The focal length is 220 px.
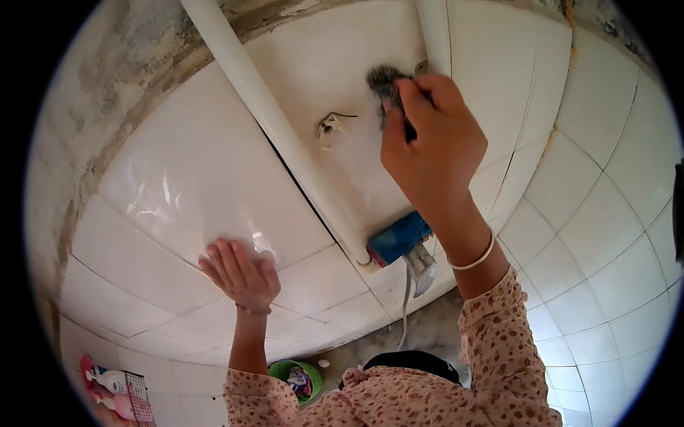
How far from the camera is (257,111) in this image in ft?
0.464

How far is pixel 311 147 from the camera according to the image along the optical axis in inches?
7.76

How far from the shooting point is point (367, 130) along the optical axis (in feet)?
0.704

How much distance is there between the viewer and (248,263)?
0.879 ft

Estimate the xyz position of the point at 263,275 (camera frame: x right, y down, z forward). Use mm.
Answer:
(-141, 93, 299)

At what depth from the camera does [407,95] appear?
15.2 centimetres

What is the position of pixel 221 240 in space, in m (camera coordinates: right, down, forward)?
(-0.168, 0.034, 0.234)

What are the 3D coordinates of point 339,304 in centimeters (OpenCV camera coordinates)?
(-5.2, 26.1, 59.3)

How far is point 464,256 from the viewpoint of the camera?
0.701ft

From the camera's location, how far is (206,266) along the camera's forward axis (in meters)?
0.250

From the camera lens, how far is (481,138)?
0.513ft

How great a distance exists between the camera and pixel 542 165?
0.463 m
